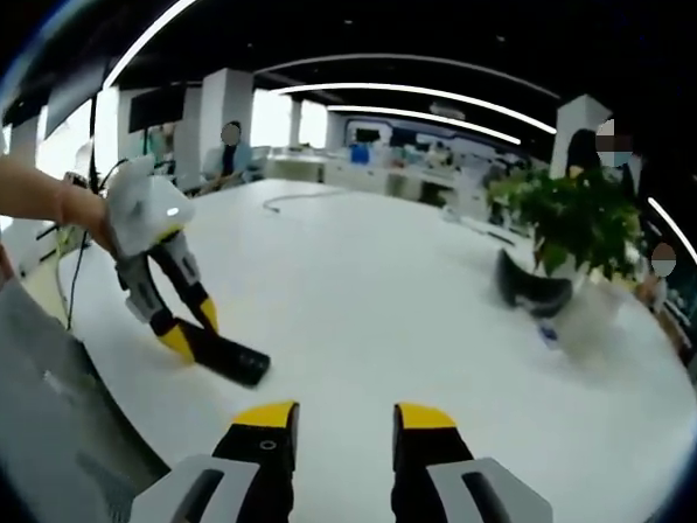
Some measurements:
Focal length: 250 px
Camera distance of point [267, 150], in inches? About 99.7 in from the camera.
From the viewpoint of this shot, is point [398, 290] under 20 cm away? Nope
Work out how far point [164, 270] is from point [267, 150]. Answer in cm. roughly 274.9 cm
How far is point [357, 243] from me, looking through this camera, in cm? Around 55.3 cm.
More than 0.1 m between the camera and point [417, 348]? Yep
